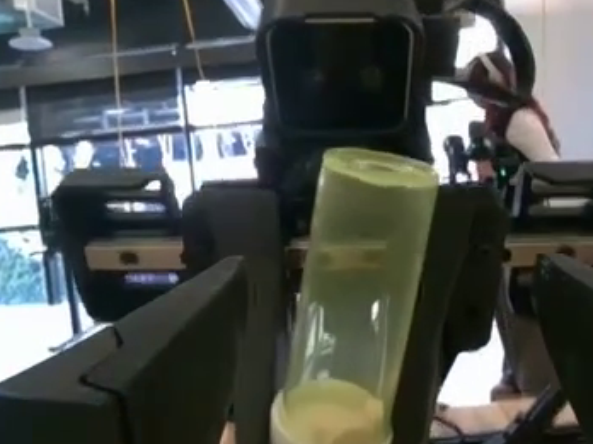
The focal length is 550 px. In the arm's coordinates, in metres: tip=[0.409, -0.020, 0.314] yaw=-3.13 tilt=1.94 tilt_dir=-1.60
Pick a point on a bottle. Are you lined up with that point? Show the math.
Bottle: pixel (375, 186)
Spot straight below the gripper: (389, 282)
Gap right in the image ≈ -0.001 m
Gap up in the image ≈ -0.010 m, ignoring height (the point only appears above the landing spot because of the viewpoint)
Image right, in the arm's axes = (cos(yaw), sin(yaw)) = (cos(-3.13), sin(-3.13)) = (-1.000, -0.012)
Image up, in the arm's axes = (-sin(yaw), cos(yaw)) = (0.012, -1.000)
Move = gap right × image right + gap up × image up = -0.001 × (-1.000, -0.012) + (-0.010) × (0.012, -1.000) = (0.001, 0.010) m
Goal = tip + move = (0.409, -0.020) + (0.001, 0.010) = (0.410, -0.010) m
Length of the move = √(0.001² + 0.010²) = 0.010 m
Lined up (within 0.02 m)? 0.010 < 0.02, so yes
